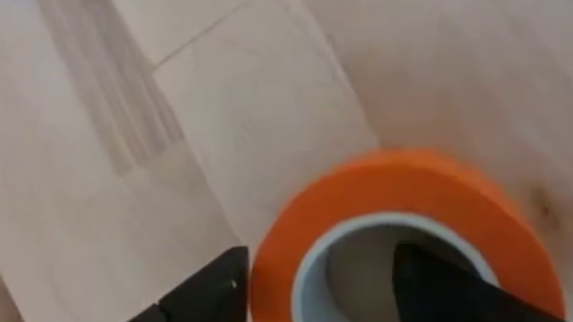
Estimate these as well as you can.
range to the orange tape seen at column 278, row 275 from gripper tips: 2.2 centimeters
